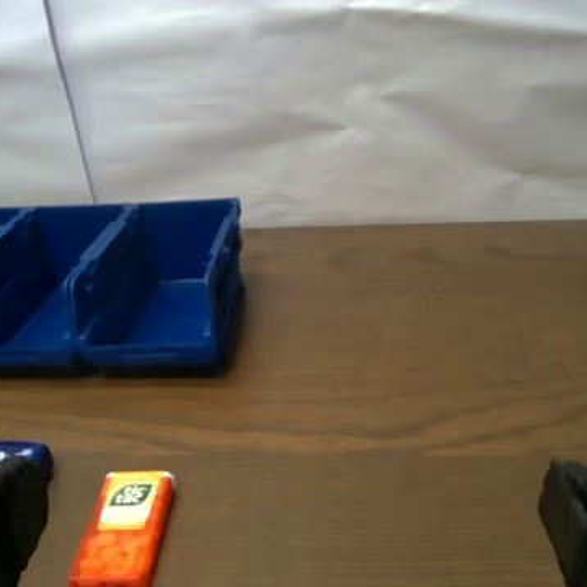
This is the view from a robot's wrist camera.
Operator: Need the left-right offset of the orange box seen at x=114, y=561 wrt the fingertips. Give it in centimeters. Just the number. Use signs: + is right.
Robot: -9.1
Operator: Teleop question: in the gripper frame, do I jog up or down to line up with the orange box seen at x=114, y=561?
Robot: down
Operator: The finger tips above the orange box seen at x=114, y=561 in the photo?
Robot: yes
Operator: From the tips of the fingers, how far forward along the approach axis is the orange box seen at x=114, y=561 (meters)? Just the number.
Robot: 0.090
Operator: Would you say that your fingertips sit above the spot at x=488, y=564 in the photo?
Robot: yes
